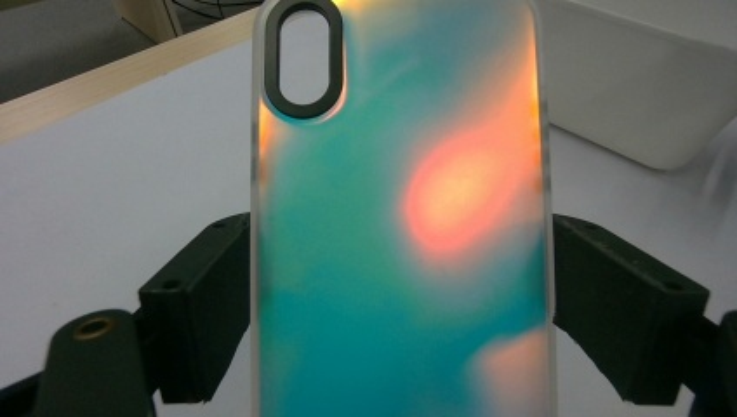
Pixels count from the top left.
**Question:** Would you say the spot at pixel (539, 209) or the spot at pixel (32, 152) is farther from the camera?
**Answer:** The spot at pixel (32, 152)

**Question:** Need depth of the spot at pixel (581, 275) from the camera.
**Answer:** 3.2 in

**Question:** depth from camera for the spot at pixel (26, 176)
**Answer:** 10.3 in

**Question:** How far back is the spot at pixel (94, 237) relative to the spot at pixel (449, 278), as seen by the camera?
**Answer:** 6.1 in

